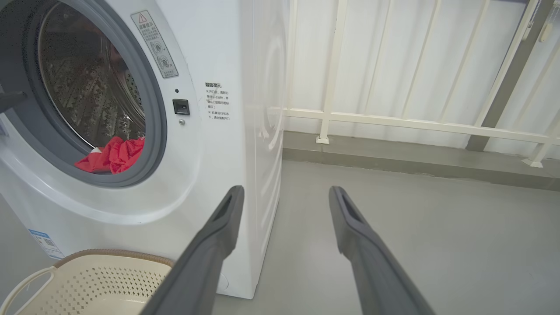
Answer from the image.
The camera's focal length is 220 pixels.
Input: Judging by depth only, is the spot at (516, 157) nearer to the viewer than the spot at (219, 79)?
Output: no
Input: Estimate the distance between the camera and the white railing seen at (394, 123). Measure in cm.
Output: approximately 123.1 centimetres
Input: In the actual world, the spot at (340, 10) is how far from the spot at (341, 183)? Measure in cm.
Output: approximately 80.8 centimetres
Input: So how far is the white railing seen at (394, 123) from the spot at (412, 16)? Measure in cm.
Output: approximately 53.3 centimetres
